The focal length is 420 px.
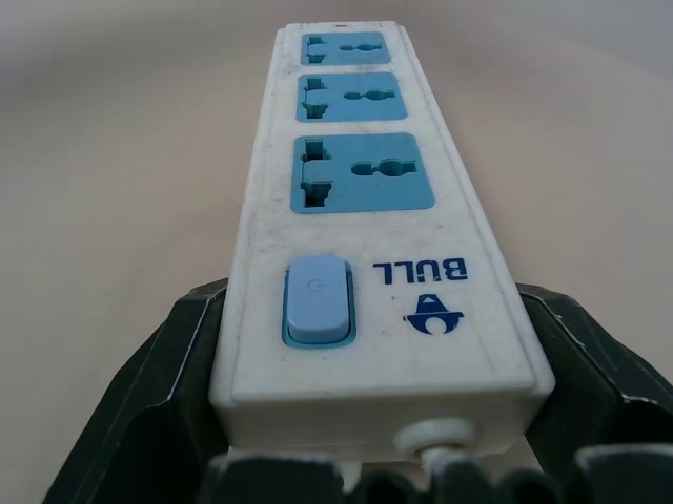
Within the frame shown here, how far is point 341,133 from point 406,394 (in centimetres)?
7.4

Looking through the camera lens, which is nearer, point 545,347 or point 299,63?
point 545,347

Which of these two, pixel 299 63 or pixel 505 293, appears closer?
pixel 505 293

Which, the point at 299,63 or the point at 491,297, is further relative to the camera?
the point at 299,63

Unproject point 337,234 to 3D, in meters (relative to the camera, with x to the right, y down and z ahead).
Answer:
(0.001, -0.003, 0.084)

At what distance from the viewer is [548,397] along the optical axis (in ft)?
0.22

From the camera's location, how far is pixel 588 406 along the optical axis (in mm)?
60

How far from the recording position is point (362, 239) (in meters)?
0.08

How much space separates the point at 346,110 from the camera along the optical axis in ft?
0.40

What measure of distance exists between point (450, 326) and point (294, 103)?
88 mm

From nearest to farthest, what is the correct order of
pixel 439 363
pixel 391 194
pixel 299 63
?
pixel 439 363
pixel 391 194
pixel 299 63

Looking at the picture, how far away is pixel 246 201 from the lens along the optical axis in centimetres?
9.5

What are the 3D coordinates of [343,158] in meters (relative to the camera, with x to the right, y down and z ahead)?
(0.003, -0.023, 0.104)

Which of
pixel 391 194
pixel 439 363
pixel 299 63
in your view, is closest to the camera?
pixel 439 363

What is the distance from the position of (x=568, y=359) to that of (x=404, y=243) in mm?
34

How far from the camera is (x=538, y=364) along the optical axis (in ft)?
0.21

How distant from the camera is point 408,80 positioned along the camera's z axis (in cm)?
13.8

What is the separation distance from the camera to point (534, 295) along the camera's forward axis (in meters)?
0.07

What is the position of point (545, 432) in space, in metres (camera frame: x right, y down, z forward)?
(0.035, 0.030, 0.067)

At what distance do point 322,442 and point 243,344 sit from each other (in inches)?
0.87

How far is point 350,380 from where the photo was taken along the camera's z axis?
64 millimetres

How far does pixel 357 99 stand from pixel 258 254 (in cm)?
7.0
